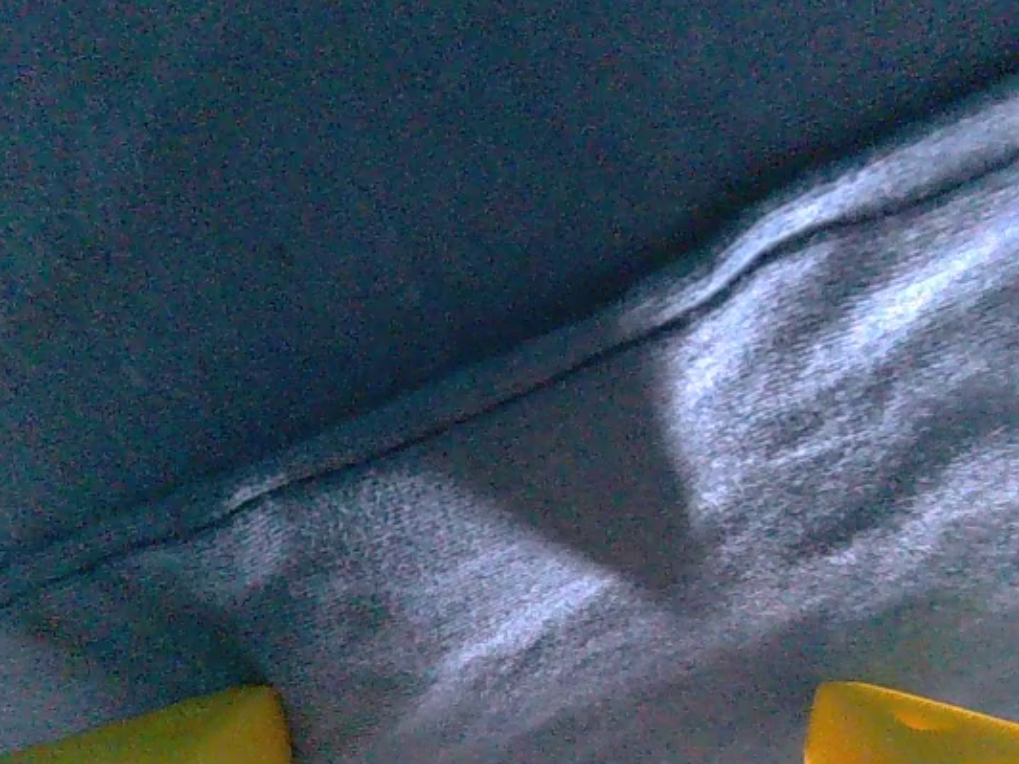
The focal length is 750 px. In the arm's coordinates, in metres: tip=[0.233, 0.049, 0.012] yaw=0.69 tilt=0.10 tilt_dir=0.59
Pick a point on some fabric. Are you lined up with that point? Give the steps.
Fabric: pixel (548, 598)
Spot straight below the gripper: (548, 722)
Gap right in the picture ≈ 0.000 m
Gap up in the picture ≈ 0.021 m
Picture right, in the arm's axes = (cos(yaw), sin(yaw)) = (cos(0.69), sin(0.69)) = (0.771, 0.637)
Picture up, in the arm's axes = (-sin(yaw), cos(yaw)) = (-0.637, 0.771)
Move = gap right × picture right + gap up × picture up = 0.000 × (0.771, 0.637) + 0.021 × (-0.637, 0.771) = (-0.013, 0.016) m
New position = tip + move = (0.233, 0.049) + (-0.013, 0.016) = (0.220, 0.065) m
Length of the move = √((-0.013)² + 0.016²) = 0.021 m
Lined up (within 0.02 m)? 0.021 ≥ 0.02, so no
